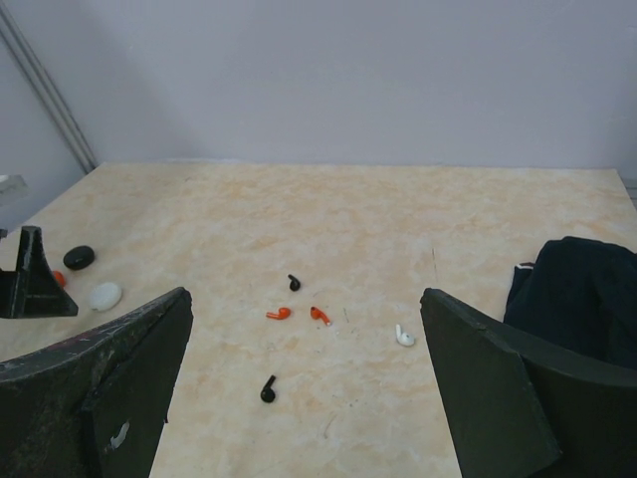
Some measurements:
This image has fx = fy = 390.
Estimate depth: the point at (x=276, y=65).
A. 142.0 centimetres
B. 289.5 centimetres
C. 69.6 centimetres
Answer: C
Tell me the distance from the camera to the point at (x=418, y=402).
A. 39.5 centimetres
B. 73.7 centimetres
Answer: A
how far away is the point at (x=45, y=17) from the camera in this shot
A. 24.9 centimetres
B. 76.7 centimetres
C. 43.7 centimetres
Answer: B
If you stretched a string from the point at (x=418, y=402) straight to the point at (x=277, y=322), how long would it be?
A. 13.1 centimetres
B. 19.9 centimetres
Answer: B
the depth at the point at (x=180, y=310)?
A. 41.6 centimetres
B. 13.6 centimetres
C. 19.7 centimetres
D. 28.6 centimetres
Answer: B
